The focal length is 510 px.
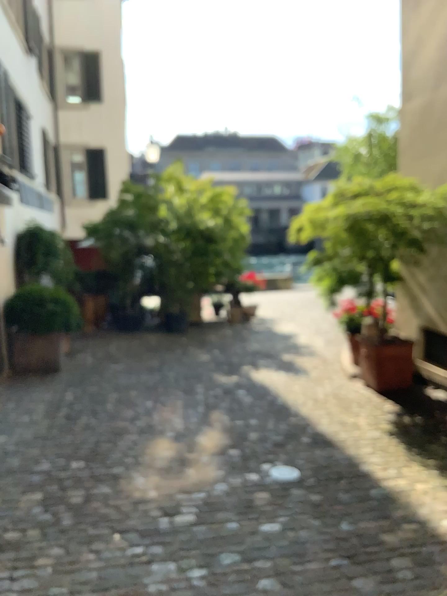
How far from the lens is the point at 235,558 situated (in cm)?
242

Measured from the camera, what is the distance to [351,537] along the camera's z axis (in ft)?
8.55

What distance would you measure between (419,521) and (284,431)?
1615 mm

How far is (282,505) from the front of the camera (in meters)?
2.95

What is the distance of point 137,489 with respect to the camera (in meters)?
3.19

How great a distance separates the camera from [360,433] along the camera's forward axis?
413 centimetres

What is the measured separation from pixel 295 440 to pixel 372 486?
93 centimetres

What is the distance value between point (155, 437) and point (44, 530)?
1479mm

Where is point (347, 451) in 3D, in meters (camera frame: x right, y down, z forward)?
(0.91, 1.16, 3.76)

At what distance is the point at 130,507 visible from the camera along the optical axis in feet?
9.65

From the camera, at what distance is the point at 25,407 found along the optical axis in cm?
494

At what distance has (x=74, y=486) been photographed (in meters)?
3.23

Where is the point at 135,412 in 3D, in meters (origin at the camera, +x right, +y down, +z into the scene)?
(-0.85, 1.11, 4.83)

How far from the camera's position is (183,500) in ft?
9.94

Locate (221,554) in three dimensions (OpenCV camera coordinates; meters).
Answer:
(-0.02, 1.26, 2.46)
